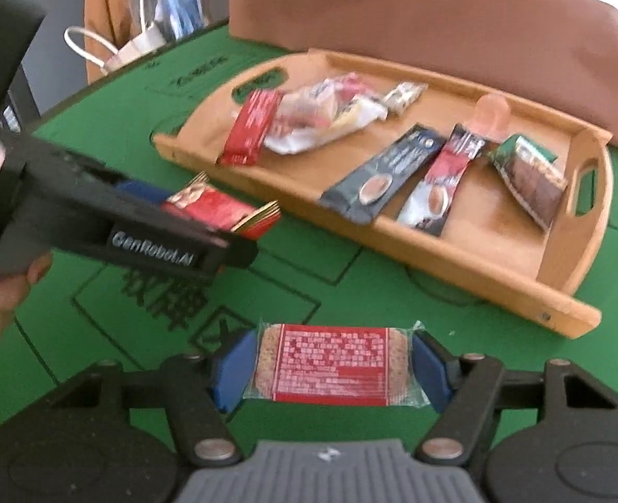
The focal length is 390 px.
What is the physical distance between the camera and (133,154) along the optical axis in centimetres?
38.3

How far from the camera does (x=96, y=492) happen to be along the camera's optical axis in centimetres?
4.3

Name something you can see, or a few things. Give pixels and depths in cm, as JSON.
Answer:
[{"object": "red pack", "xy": [216, 210], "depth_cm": 22.4}, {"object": "red label", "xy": [333, 361], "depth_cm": 13.5}]

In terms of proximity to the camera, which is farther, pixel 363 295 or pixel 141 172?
pixel 141 172

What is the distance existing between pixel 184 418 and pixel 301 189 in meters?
0.210

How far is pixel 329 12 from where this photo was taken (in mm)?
483

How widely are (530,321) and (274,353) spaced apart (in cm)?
16.1

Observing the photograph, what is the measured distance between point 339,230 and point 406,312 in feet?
0.236

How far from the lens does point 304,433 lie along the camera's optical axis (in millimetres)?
179

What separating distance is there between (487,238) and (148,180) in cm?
29.5

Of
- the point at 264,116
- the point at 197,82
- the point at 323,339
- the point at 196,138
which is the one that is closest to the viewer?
the point at 323,339

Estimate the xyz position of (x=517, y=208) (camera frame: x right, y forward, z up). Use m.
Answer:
(0.154, 0.259, 0.032)

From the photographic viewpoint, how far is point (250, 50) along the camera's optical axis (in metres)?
0.573

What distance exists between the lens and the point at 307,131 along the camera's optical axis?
30.0 centimetres

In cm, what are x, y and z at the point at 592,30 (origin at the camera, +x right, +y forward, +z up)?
(36.1, 34.4, 28.5)

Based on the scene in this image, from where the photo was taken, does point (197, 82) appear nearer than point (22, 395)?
No

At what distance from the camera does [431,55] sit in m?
0.423

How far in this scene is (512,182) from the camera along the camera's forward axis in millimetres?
243
